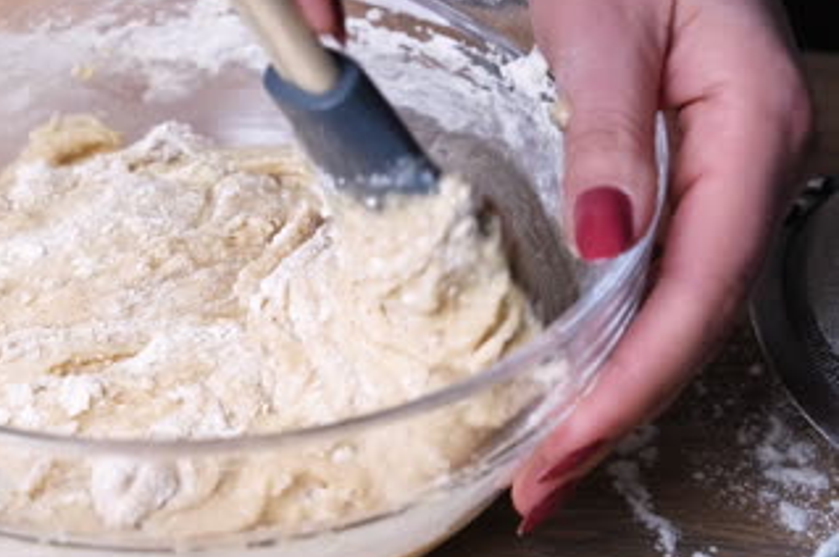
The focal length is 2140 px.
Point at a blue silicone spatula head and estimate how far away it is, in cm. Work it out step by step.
Pixel: (356, 135)
Edges: (269, 69), (427, 193)
Size in pixels = √((427 − 269)² + (193 − 69)²) = 201 px
Real size ≈ 4.6 cm
Distance from the camera = focal length × real size / size in pixels = 2140 × 4.6 / 201 = 49.0 cm
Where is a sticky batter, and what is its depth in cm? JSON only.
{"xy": [182, 337], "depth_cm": 56.2}
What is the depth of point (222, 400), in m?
0.544
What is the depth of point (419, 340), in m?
0.516
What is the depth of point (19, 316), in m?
0.586
